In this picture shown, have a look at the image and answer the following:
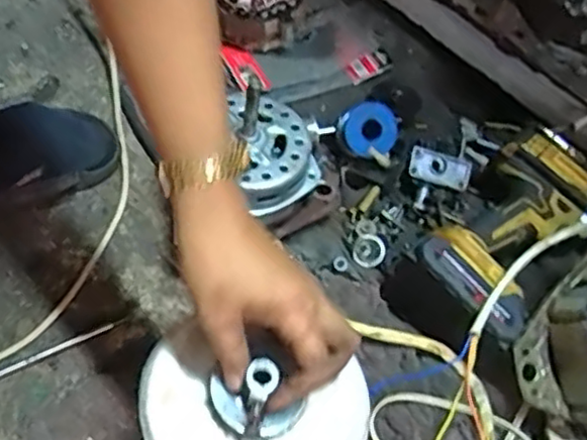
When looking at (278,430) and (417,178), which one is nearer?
(278,430)

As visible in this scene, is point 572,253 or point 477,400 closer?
point 477,400

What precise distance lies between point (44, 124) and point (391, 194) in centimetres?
36.0

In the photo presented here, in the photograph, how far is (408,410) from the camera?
0.559 metres

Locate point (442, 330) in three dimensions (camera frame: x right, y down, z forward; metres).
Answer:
(0.127, 0.099, 0.594)

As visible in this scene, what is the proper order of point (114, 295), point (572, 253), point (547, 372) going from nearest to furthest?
1. point (547, 372)
2. point (114, 295)
3. point (572, 253)

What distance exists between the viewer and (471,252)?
1.896ft

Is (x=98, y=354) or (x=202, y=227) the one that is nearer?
(x=202, y=227)

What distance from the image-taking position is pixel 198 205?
0.370m

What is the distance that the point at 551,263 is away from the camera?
66.6cm

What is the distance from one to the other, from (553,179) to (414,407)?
0.839ft

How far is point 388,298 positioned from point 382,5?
0.380 m

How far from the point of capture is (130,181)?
69.0 centimetres

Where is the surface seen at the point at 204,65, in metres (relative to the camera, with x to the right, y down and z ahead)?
(-0.047, -0.078, 0.349)

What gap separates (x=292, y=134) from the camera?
0.604m

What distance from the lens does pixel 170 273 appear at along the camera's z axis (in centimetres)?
63.7

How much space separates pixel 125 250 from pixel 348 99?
0.304 meters

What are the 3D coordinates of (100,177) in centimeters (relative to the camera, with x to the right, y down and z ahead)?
(-20.2, -4.3, 68.1)

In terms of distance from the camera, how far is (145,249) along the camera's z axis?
644 mm

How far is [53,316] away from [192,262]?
11.30 inches

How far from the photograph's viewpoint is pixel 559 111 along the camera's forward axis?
0.737m

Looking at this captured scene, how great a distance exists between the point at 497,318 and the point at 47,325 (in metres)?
0.397

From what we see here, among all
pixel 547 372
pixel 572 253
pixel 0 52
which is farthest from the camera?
pixel 0 52
